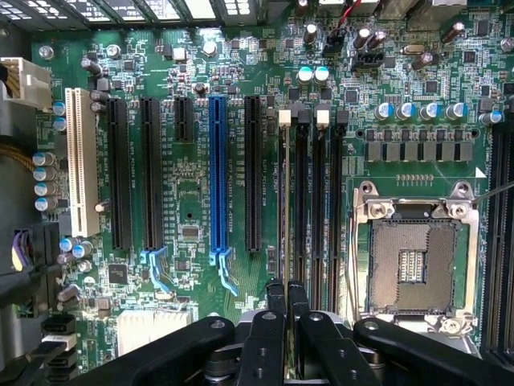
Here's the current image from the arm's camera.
measured depth of the ram ... 18.5 centimetres
measured depth of the empty processor socket ... 18.9 centimetres
width of the empty processor socket in scene ... 4.8 centimetres
